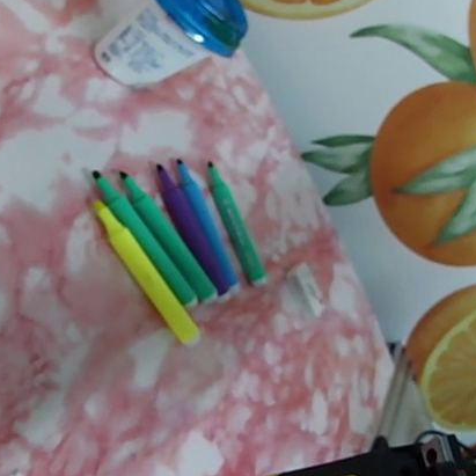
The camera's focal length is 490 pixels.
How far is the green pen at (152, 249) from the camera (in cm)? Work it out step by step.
Actual span ≈ 12.2 cm
Edges: (93, 171), (194, 304)
Span in the image = sqrt((194 - 93)^2 + (304 - 171)^2) = 167 px
Distance from the camera = focal length * actual span / span in the image = 490 * 12.2 / 167 = 35.8 cm
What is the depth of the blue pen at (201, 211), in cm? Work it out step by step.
Actual span ≈ 11.9 cm
Edges: (177, 160), (237, 286)
Span in the image = sqrt((237 - 177)^2 + (286 - 160)^2) = 140 px
Distance from the camera = focal length * actual span / span in the image = 490 * 11.9 / 140 = 41.6 cm
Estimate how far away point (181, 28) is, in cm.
33.2
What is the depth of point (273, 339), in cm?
45.9
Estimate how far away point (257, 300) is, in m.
0.458
